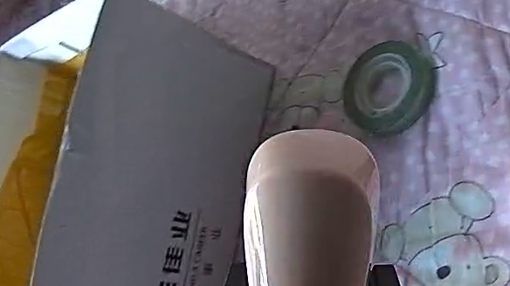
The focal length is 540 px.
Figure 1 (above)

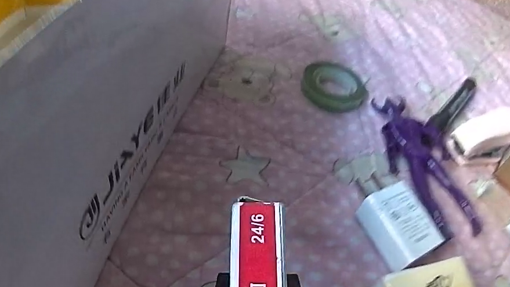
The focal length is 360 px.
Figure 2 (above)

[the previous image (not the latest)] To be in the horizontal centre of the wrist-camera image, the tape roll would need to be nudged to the left.
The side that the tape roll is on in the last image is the right.
